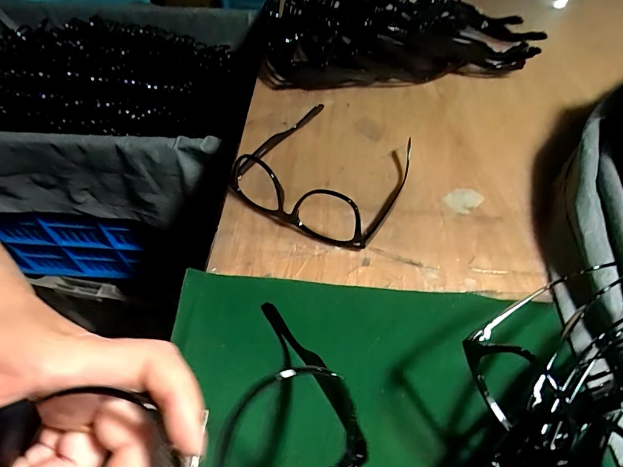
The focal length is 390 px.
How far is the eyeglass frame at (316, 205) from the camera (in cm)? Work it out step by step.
Opposite edges: (239, 156), (390, 212)
Actual span ≈ 16.1 cm
Span in pixels = sqrt((390 - 239)^2 + (212 - 156)^2) = 161 px
Depth = focal length * actual span / span in pixels = 390 * 16.1 / 161 = 39.0 cm
